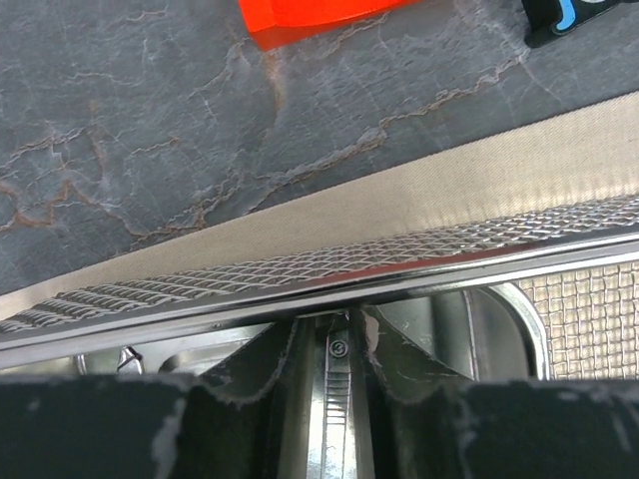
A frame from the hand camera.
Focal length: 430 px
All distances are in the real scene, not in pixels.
**Question:** Quick check: how far is the spot at pixel (353, 115) from the spot at pixel (99, 365)?
**Answer:** 12.9 cm

**Question:** Please identify which of the spot at pixel (290, 457) and the spot at pixel (353, 115) is nearest the camera.
**Answer:** The spot at pixel (290, 457)

**Question:** The spot at pixel (381, 214) is how far from the camera?
**Answer:** 15.4 cm

**Question:** Find the distance between the spot at pixel (40, 352) and the camera.
**Answer:** 9.2 cm

**Question:** the depth at the spot at pixel (608, 390)?
**Answer:** 3.2 cm

**Question:** Could you estimate how far the spot at pixel (99, 365) is from the camera?
**Answer:** 16.1 cm

**Question:** Can you tell if the spot at pixel (271, 225) is more than 30 cm away from the camera?
**Answer:** No

**Question:** Tell me the distance between the spot at pixel (271, 225) and the spot at pixel (40, 352).
**Answer:** 8.2 cm

